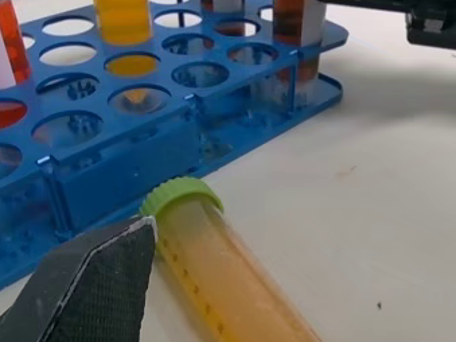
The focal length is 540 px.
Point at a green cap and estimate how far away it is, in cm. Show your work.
Position in the image: (178, 193)
Edges: (144, 199), (214, 192)
Apparent size = sqrt((214 - 144)**2 + (199 - 192)**2) = 70 px
Actual size ~ 2.8 cm
Depth = focal length * actual size / apparent size = 540 * 2.8 / 70 = 21.6 cm
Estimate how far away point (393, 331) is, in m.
0.193
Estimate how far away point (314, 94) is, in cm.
32.4
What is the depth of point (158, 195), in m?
0.211
